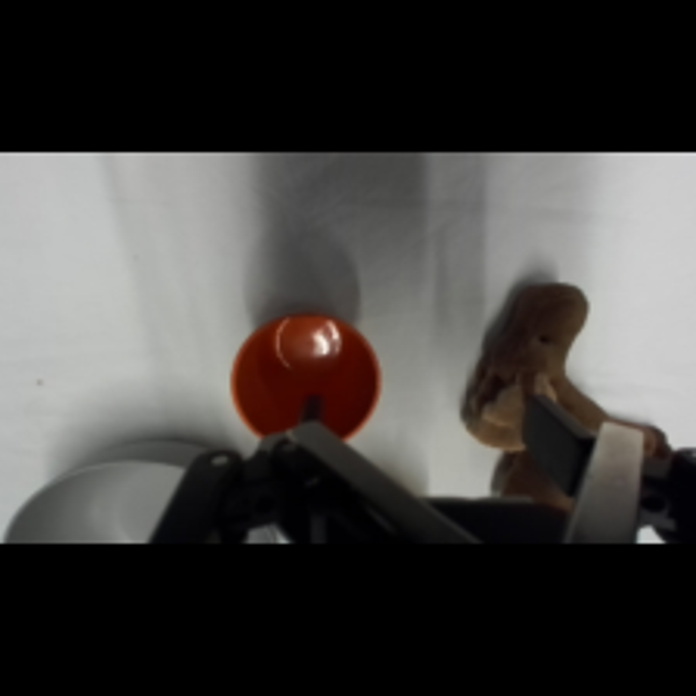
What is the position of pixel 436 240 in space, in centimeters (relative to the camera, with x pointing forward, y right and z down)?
(26.3, 6.1, -7.8)

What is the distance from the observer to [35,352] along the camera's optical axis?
0.261m

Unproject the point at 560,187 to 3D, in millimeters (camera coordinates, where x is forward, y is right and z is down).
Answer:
(260, 146, -114)

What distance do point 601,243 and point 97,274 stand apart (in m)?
0.353

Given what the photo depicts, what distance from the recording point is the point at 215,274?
256 millimetres

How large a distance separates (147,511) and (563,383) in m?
0.329

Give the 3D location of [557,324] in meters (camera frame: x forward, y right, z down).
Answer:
(0.243, 0.135, -0.018)

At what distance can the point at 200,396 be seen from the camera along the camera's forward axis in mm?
280

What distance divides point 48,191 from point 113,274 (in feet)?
0.196

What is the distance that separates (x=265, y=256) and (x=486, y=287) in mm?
159

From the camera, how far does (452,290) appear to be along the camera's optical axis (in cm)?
27.3

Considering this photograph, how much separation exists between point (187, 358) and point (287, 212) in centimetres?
12.5

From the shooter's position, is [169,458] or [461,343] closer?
[169,458]

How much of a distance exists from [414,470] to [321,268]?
18.2 centimetres

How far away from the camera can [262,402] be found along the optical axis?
0.234 metres

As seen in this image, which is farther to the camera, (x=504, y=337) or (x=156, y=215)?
(x=504, y=337)

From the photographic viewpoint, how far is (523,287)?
0.278m

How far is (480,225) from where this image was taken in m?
0.262

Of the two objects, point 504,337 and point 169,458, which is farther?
point 504,337

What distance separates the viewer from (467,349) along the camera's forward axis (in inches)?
11.31

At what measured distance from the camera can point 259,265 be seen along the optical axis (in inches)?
10.12

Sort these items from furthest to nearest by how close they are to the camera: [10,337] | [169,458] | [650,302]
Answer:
[650,302], [10,337], [169,458]

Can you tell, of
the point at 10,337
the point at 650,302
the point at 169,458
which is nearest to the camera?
the point at 169,458
